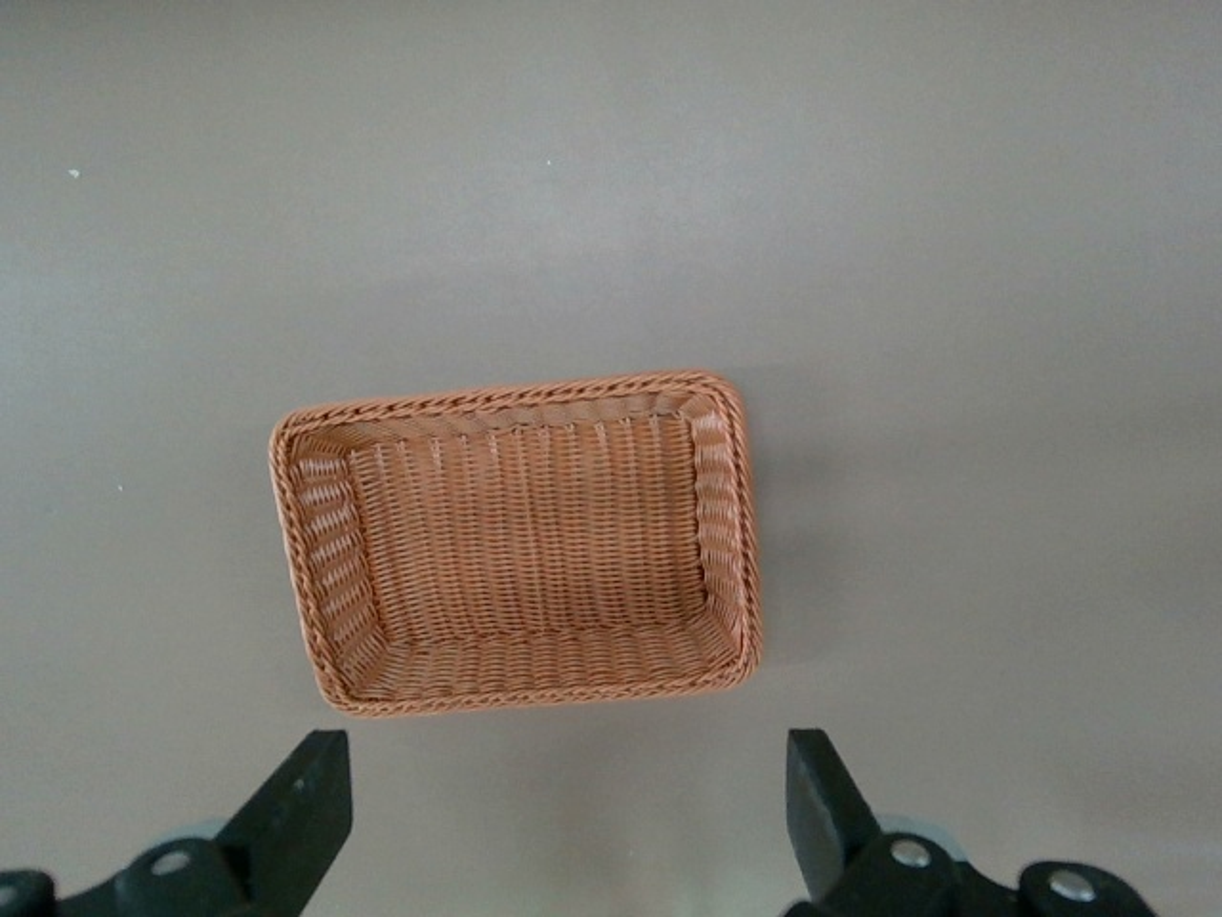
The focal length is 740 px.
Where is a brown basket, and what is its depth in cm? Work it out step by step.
Location: (716, 501)
Endpoints: (290, 569), (752, 525)
Apparent span = √((752 - 290)² + (569 - 525)²) = 464 px
True span ≈ 34.2 cm
Depth = focal length × true span / apparent span = 740 × 34.2 / 464 = 54.5 cm
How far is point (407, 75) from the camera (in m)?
0.53
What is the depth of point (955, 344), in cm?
55.7
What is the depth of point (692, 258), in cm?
54.9
